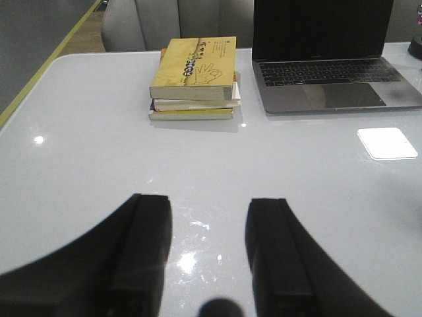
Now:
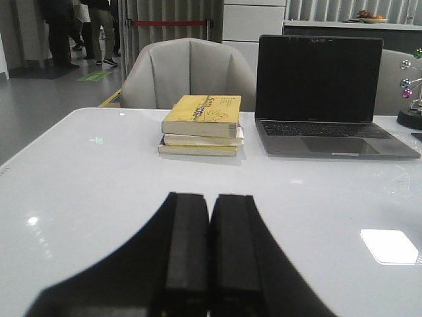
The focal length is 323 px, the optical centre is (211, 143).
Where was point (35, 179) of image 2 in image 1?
[25, 167]
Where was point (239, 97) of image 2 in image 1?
[234, 39]
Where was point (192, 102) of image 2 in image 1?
[182, 50]
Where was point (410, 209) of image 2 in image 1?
[412, 181]
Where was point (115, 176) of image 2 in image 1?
[107, 157]
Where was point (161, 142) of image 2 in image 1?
[152, 108]
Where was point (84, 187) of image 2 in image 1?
[76, 174]
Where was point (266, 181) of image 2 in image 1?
[265, 153]
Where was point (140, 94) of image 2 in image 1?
[124, 28]
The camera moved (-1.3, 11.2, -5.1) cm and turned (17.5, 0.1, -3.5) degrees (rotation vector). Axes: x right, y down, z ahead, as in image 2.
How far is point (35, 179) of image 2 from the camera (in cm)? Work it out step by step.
Match in image 1: (25, 167)
Lens distortion: small
Without the rotation = (25, 167) rotated by (-17.5, -0.1, 3.5) degrees = (7, 259)
Disparity in y = 259 - 179 = 80 px
Pixels from centre = 259 - 143 = 116 px
Depth = (focal length * move down - pixels from centre * move ahead) / disparity = (323 * 11.2 - 116 * (-5.1)) / 80 = (3617.6 - (-591.6)) / 80 = 4209.2 / 80 = 52.6 cm
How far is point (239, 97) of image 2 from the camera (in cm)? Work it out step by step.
Match in image 1: (234, 39)
Lens distortion: small
Without the rotation = (234, 39) rotated by (-17.5, -0.1, 3.5) degrees = (235, 142)
Disparity in y = 142 - 97 = 45 px
Pixels from centre = 142 - 143 = -1 px
Depth = (focal length * move down - pixels from centre * move ahead) / disparity = (323 * 11.2 - (-1) * (-5.1)) / 45 = (3617.6 - 5.1) / 45 = 3612.5 / 45 = 80.3 cm
